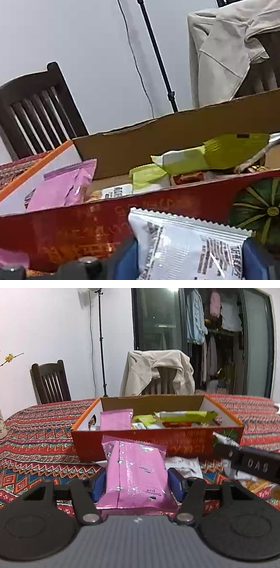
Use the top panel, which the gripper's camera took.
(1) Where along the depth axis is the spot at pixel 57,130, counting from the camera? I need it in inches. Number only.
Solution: 49.4
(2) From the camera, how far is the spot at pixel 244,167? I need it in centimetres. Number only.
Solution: 26.7
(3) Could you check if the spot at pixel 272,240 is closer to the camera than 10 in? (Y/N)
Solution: Y
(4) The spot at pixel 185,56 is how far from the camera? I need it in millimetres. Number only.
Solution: 1918
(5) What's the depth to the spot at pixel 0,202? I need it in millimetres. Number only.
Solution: 370
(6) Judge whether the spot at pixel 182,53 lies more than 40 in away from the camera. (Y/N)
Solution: Y
